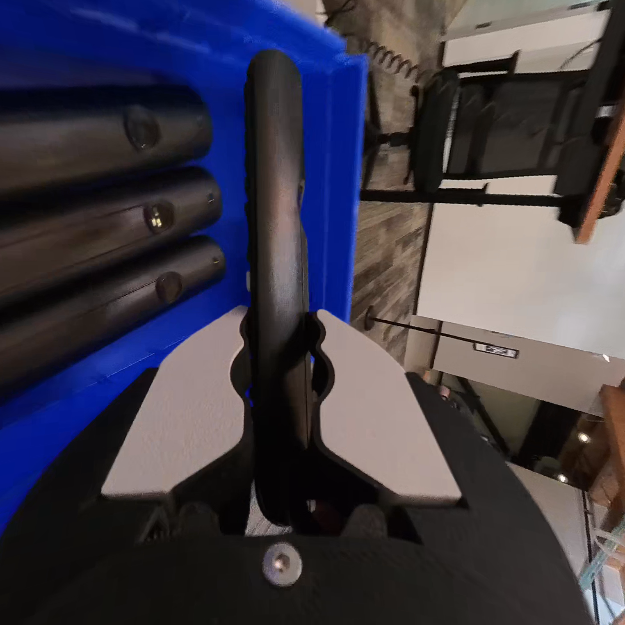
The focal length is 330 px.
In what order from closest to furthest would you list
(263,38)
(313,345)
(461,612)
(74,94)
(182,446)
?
(461,612) < (182,446) < (313,345) < (74,94) < (263,38)

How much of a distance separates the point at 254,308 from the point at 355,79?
215 millimetres

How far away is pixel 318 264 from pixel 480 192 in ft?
5.209

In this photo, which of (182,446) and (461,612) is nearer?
(461,612)

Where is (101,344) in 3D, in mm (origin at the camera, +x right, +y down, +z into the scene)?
(-132, 20, 193)

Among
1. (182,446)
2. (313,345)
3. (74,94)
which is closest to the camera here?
(182,446)

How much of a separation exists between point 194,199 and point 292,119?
0.135 m

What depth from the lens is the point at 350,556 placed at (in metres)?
0.049

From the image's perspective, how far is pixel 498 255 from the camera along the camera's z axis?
4.034 meters

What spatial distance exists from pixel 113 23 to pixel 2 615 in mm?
205

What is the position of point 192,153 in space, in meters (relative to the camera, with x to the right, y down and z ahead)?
(-0.084, -0.108, 0.226)

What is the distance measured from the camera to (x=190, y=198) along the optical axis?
226mm

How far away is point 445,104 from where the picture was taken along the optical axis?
162.5cm

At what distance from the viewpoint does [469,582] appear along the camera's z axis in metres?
0.048

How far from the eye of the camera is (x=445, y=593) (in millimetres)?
46

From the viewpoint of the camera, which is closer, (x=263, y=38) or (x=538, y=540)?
(x=538, y=540)

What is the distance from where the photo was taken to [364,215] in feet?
8.449

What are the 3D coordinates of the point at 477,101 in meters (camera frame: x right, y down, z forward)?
(0.815, -1.066, 1.850)

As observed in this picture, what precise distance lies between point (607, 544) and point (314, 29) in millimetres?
5955

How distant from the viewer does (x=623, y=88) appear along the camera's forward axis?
110.9 centimetres

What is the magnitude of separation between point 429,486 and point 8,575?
7.3 centimetres

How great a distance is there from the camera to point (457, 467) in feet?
0.228
